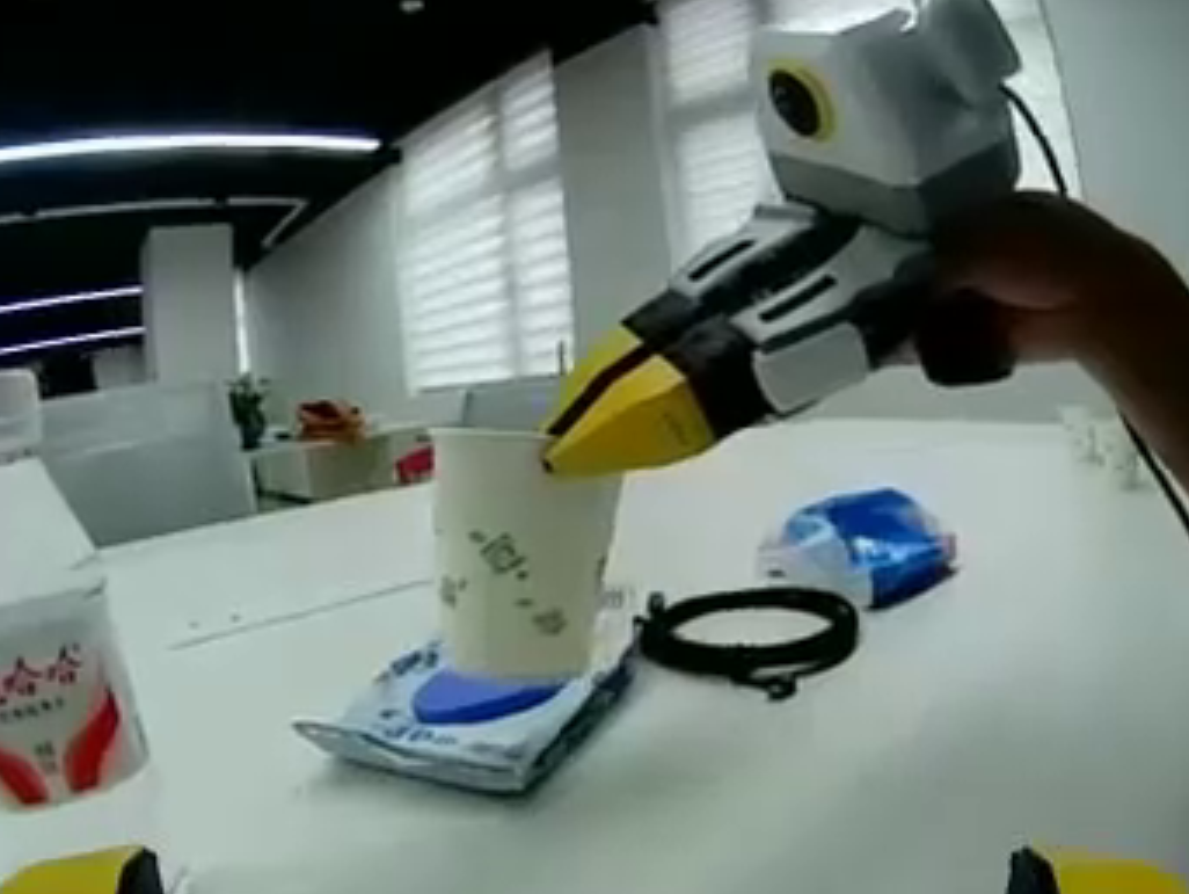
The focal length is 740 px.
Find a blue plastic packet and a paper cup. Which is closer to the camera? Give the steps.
Blue plastic packet: pixel (874, 547), depth ≈ 47.9 cm
Paper cup: pixel (526, 537), depth ≈ 22.6 cm
Compare the depths: 22.6 < 47.9
Closer to the camera: paper cup
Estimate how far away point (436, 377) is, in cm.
441.3
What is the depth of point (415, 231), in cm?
431.8
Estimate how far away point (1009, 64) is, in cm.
16.3
